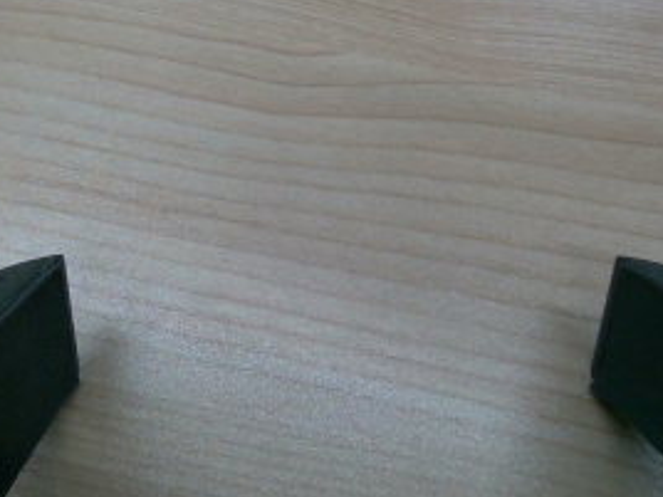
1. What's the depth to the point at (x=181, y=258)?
About 104 millimetres.
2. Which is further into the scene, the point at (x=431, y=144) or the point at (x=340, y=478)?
The farther one is the point at (x=431, y=144).
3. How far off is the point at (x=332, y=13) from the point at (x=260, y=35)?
Estimated: 20 millimetres.
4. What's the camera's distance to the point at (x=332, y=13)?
It's 135 millimetres away.
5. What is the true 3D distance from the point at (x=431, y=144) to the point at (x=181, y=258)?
I get 59 millimetres.
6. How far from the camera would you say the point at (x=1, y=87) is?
Somewhere near 119 millimetres.
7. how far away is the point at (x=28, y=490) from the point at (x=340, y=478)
It's about 53 millimetres.
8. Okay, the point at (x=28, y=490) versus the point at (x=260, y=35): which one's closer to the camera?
That's the point at (x=28, y=490).
